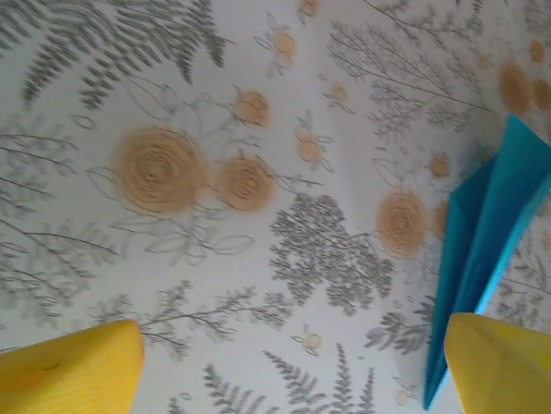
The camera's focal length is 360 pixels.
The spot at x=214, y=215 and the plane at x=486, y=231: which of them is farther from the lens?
The plane at x=486, y=231.

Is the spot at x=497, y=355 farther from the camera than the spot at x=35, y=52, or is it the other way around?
The spot at x=35, y=52.

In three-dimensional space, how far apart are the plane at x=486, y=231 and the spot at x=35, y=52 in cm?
26.0 centimetres.

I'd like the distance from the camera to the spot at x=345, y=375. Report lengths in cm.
19.8 centimetres.

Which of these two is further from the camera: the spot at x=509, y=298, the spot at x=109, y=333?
The spot at x=509, y=298.

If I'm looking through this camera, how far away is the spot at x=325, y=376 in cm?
19.2 centimetres.

